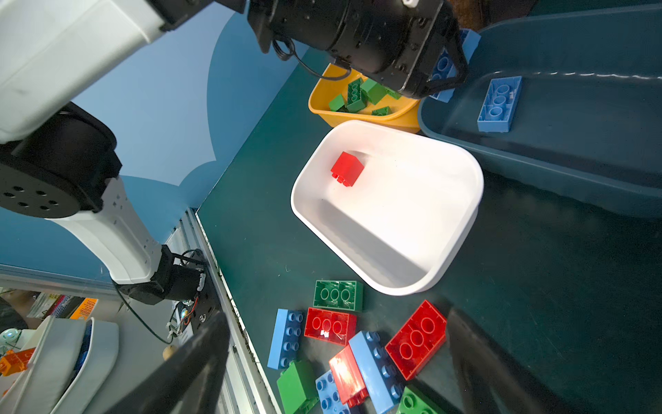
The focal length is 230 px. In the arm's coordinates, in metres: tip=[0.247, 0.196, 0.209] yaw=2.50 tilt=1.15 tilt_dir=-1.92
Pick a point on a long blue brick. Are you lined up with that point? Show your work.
Long blue brick: pixel (283, 350)
Where the gripper would land, going straight down: (433, 343)
Gap right in the image: about -0.185 m
Gap up in the image: about -0.002 m
Image right, in the arm's axes = (cos(yaw), sin(yaw)) = (cos(2.50), sin(2.50)) = (-0.801, 0.598)
Image up, in the arm's axes = (-sin(yaw), cos(yaw)) = (-0.598, -0.801)
Move = gap right * image right + gap up * image up = -0.185 * (-0.801, 0.598) + (-0.002) * (-0.598, -0.801) = (0.149, -0.109) m
New position = tip + move = (0.247, 0.196) + (0.149, -0.109) = (0.396, 0.087) m
Length of the move = sqrt(0.149^2 + (-0.109)^2) = 0.185 m
Lined up (within 0.02 m)? 0.185 >= 0.02, so no
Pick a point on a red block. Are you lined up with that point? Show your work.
Red block: pixel (419, 338)
Where the gripper would land, going straight down: (433, 343)
Gap right in the image: about -0.013 m
Gap up in the image: about 0.004 m
Image right, in the arm's axes = (cos(yaw), sin(yaw)) = (cos(2.50), sin(2.50)) = (-0.801, 0.598)
Image up, in the arm's axes = (-sin(yaw), cos(yaw)) = (-0.598, -0.801)
Move = gap right * image right + gap up * image up = -0.013 * (-0.801, 0.598) + 0.004 * (-0.598, -0.801) = (0.008, -0.011) m
New position = tip + move = (0.247, 0.196) + (0.008, -0.011) = (0.255, 0.185) m
Length of the move = sqrt(0.008^2 + (-0.011)^2) = 0.014 m
Lined up (within 0.02 m)? 0.014 < 0.02, so yes
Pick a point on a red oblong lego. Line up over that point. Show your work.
Red oblong lego: pixel (352, 393)
Where the gripper would land, going straight down: (433, 343)
Gap right in the image: about -0.083 m
Gap up in the image: about -0.037 m
Image right, in the arm's axes = (cos(yaw), sin(yaw)) = (cos(2.50), sin(2.50)) = (-0.801, 0.598)
Image up, in the arm's axes = (-sin(yaw), cos(yaw)) = (-0.598, -0.801)
Move = gap right * image right + gap up * image up = -0.083 * (-0.801, 0.598) + (-0.037) * (-0.598, -0.801) = (0.089, -0.020) m
New position = tip + move = (0.247, 0.196) + (0.089, -0.020) = (0.336, 0.176) m
Length of the move = sqrt(0.089^2 + (-0.020)^2) = 0.091 m
Lined up before moving (within 0.02 m)? 0.091 >= 0.02, so no
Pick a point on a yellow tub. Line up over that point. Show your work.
Yellow tub: pixel (403, 119)
Where the gripper would land, going straight down: (433, 343)
Gap right in the image: about 0.027 m, ignoring height (the point only appears left of the landing spot because of the viewpoint)
Gap up in the image: about 0.248 m
Image right, in the arm's axes = (cos(yaw), sin(yaw)) = (cos(2.50), sin(2.50)) = (-0.801, 0.598)
Image up, in the arm's axes = (-sin(yaw), cos(yaw)) = (-0.598, -0.801)
Move = gap right * image right + gap up * image up = 0.027 * (-0.801, 0.598) + 0.248 * (-0.598, -0.801) = (-0.170, -0.183) m
New position = tip + move = (0.247, 0.196) + (-0.170, -0.183) = (0.077, 0.013) m
Length of the move = sqrt((-0.170)^2 + (-0.183)^2) = 0.250 m
Lined up before moving (within 0.02 m)? 0.250 >= 0.02, so no
